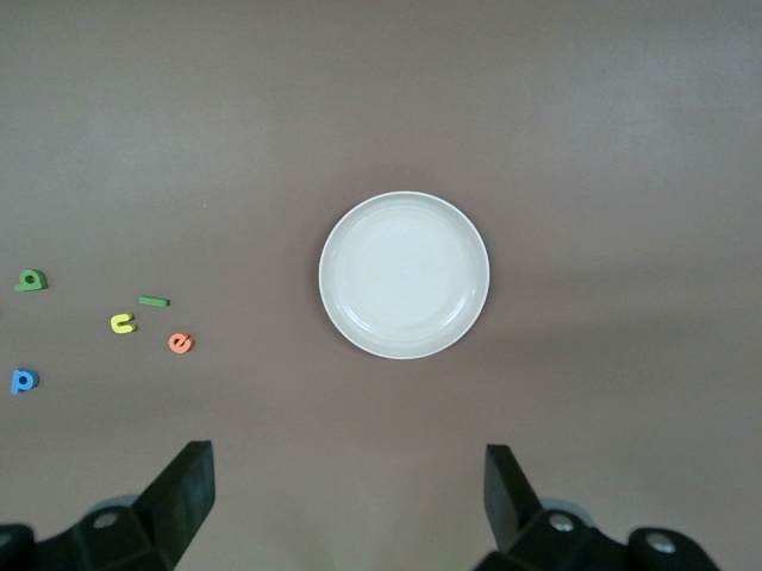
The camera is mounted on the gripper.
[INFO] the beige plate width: 19.9 cm.
